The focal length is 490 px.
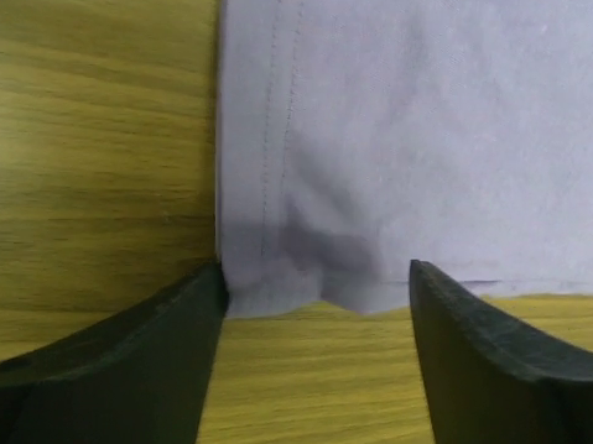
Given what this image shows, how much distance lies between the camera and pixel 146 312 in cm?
10.4

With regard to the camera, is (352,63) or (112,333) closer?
(112,333)

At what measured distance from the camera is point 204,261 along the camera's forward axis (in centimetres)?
15.0

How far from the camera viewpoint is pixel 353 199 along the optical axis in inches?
6.21

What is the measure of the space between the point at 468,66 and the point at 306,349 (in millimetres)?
112

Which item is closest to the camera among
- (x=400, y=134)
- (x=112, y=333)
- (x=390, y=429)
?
(x=112, y=333)

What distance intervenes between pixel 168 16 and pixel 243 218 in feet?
0.19

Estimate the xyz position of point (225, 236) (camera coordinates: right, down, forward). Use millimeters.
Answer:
(-21, 4, 147)

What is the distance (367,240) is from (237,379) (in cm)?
6.6

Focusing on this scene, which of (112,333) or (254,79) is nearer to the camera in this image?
(112,333)

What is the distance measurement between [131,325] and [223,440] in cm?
10.4

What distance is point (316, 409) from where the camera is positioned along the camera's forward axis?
0.19 m

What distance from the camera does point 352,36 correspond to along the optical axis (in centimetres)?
13.6

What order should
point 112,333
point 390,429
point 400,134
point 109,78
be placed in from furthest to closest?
1. point 390,429
2. point 400,134
3. point 109,78
4. point 112,333

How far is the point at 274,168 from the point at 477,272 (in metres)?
0.10

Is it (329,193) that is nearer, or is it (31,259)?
(31,259)

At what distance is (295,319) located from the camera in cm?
17.0

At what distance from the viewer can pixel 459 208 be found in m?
0.17

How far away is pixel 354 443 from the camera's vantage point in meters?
0.21

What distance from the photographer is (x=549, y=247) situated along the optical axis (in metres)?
0.20

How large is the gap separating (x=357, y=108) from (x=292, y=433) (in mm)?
128

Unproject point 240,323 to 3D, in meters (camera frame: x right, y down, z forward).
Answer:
(-0.018, 0.034, 0.163)

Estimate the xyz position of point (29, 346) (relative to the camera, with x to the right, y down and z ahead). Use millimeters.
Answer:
(-75, 35, 142)
